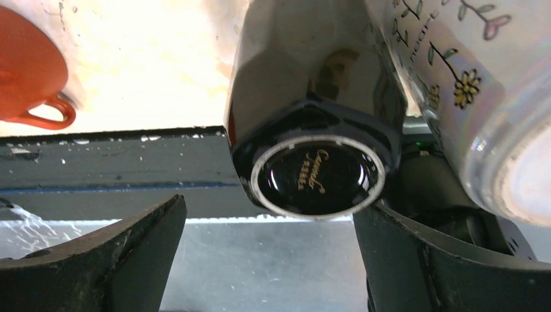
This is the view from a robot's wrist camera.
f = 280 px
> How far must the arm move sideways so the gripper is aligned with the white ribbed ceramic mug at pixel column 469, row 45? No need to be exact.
7 cm to the right
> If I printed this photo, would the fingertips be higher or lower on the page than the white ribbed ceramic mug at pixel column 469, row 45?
lower
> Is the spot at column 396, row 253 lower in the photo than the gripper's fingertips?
yes
